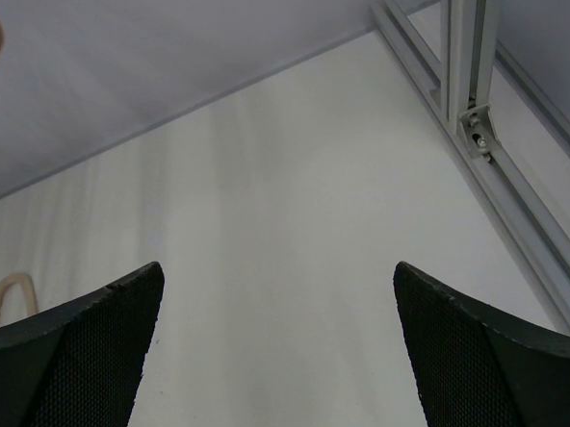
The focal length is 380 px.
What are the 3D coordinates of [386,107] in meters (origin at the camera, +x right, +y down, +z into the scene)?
(0.153, -0.160, 0.567)

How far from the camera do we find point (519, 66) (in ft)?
1.760

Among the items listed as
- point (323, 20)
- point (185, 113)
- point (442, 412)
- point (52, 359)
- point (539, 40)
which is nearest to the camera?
point (52, 359)

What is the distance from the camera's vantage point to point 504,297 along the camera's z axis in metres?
0.394

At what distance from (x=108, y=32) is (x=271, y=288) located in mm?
483

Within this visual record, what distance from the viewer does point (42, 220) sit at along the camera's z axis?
726 mm

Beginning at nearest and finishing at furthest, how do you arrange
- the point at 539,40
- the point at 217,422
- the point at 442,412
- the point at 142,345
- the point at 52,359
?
the point at 52,359 < the point at 442,412 < the point at 142,345 < the point at 217,422 < the point at 539,40

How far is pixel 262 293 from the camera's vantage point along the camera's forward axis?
0.492 meters

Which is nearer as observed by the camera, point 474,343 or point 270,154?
point 474,343

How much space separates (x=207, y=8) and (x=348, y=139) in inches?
12.25

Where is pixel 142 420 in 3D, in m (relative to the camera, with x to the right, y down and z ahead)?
(-0.179, 0.260, 0.466)

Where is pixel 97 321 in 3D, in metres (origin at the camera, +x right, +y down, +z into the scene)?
(-0.048, 0.028, 0.096)

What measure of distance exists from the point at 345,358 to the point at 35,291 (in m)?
0.543

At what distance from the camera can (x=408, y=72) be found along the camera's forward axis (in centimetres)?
55.3

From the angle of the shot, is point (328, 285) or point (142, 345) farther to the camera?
point (328, 285)

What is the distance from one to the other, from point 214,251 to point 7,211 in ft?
1.757

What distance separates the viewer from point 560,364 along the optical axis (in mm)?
60

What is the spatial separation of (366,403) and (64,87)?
0.692m

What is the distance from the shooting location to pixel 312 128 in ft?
1.961

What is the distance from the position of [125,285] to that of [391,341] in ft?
1.180

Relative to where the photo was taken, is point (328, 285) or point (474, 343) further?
point (328, 285)

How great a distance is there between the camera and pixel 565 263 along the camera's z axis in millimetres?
361

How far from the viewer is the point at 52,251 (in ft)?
2.210
